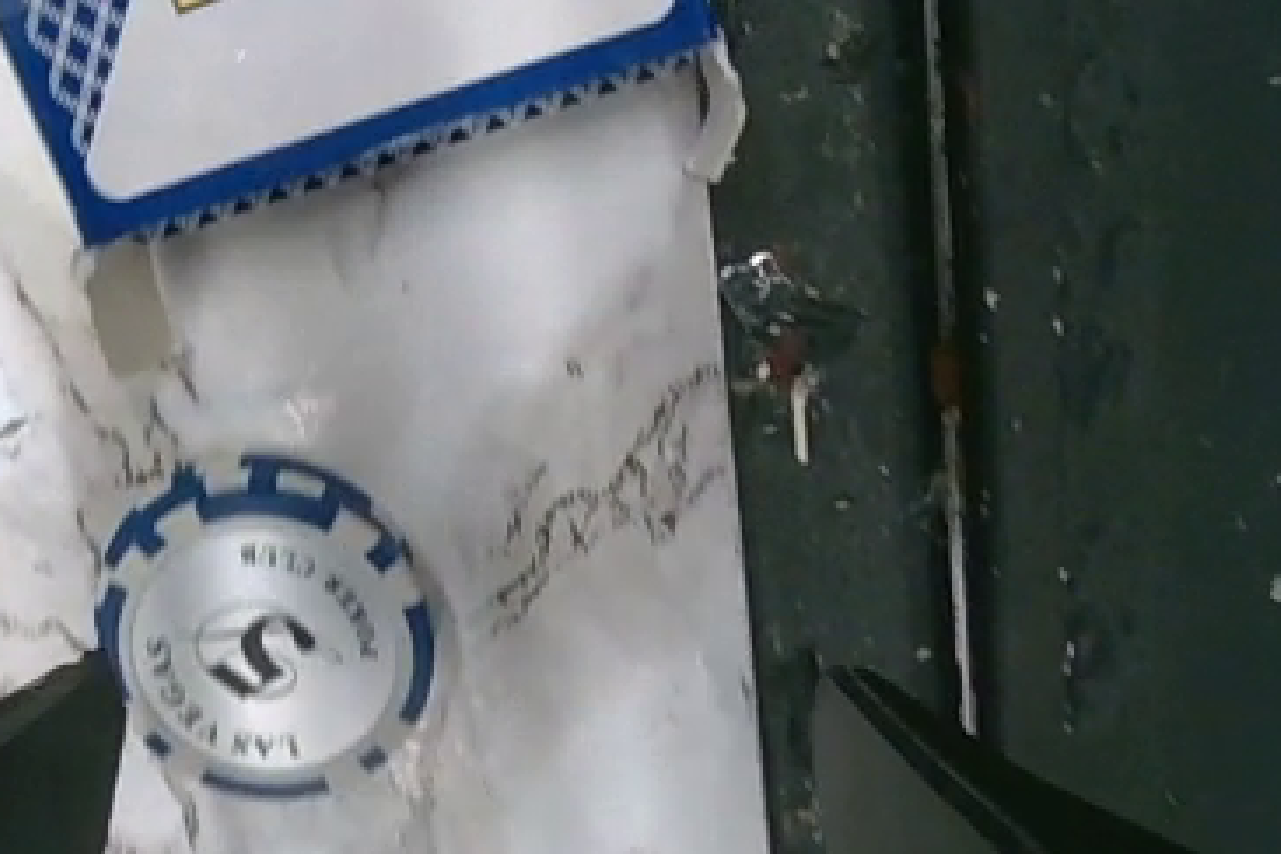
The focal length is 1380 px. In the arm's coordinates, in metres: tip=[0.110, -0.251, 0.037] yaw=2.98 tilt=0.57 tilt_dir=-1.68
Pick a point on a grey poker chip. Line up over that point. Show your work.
Grey poker chip: at (271, 624)
Going straight down, the gripper lands at: (479, 621)
Gap right in the picture ≈ -0.026 m
Gap up in the picture ≈ 0.000 m
Picture right, in the arm's axes = (cos(yaw), sin(yaw)) = (cos(2.98), sin(2.98)) = (-0.987, 0.161)
Picture up, in the arm's axes = (-sin(yaw), cos(yaw)) = (-0.161, -0.987)
Move = gap right * picture right + gap up * picture up = -0.026 * (-0.987, 0.161) + 0.000 * (-0.161, -0.987) = (0.026, -0.004) m
Target = tip + move = (0.110, -0.251) + (0.026, -0.004) = (0.136, -0.255) m
Distance to move = sqrt(0.026^2 + (-0.004)^2) = 0.026 m
Lined up before the move (within 0.02 m)? 0.026 >= 0.02, so no
